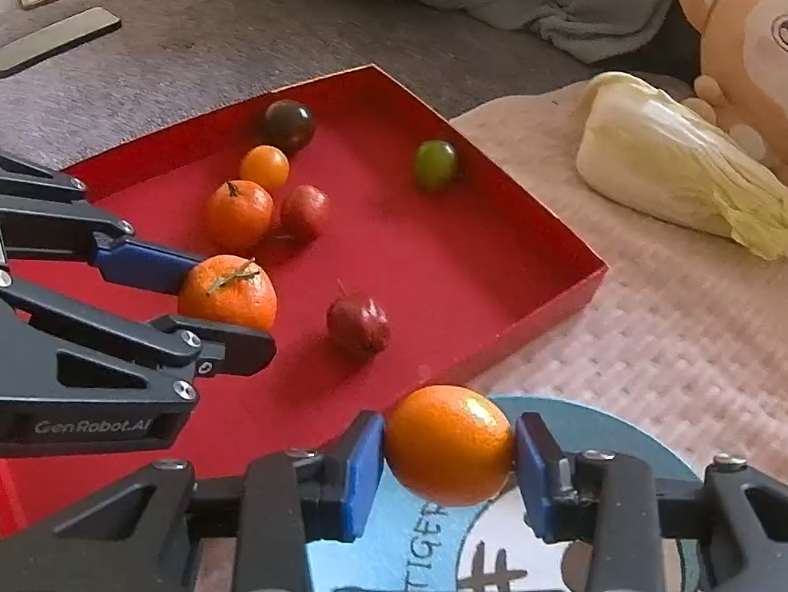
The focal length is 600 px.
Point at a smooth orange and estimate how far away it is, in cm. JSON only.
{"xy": [448, 446], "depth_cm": 13.5}
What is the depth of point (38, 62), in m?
0.46
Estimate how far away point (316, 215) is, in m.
0.33
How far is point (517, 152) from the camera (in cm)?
42.5
